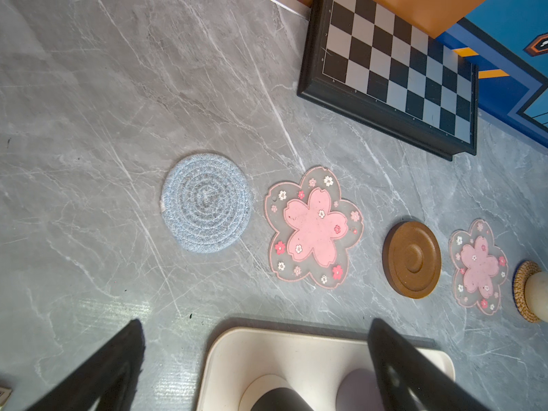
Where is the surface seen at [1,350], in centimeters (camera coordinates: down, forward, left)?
(12.1, 18.8, 24.3)

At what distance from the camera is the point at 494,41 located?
388 mm

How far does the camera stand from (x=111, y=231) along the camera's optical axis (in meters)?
0.228

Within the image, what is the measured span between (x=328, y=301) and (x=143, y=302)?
0.749 ft

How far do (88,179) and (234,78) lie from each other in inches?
7.96

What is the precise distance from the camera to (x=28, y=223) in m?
0.202

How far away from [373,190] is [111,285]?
14.23 inches

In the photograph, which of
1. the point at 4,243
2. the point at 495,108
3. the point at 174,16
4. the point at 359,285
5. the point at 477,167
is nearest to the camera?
the point at 4,243

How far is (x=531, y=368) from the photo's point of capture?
0.472 m

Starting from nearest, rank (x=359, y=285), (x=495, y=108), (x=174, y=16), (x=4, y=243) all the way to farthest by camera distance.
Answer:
1. (x=4, y=243)
2. (x=174, y=16)
3. (x=359, y=285)
4. (x=495, y=108)

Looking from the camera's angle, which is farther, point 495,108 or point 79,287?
point 495,108

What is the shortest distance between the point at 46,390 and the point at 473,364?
0.589 meters

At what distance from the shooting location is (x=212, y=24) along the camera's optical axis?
289mm

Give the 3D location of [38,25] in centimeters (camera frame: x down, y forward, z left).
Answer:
(-17.4, 21.6, 24.4)

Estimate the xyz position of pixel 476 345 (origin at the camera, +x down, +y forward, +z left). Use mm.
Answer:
(220, 423, -341)

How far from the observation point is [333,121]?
0.348m

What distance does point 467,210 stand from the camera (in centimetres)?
44.6

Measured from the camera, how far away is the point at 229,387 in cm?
25.9

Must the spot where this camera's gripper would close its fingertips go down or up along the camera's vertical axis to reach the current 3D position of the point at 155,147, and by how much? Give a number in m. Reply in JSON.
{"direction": "up", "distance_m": 0.111}

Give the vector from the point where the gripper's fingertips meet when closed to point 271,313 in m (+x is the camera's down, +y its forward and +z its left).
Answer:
(0.075, 0.193, -0.004)

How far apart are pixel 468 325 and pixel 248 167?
44.8cm

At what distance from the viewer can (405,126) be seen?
36.8 centimetres

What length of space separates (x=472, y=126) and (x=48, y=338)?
629 mm

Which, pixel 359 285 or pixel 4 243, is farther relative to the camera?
pixel 359 285

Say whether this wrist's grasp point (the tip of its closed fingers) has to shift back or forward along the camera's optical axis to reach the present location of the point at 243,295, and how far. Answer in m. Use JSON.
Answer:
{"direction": "forward", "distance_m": 0.181}

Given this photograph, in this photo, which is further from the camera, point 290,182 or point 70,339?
point 290,182

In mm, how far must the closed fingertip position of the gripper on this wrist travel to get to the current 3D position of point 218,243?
179
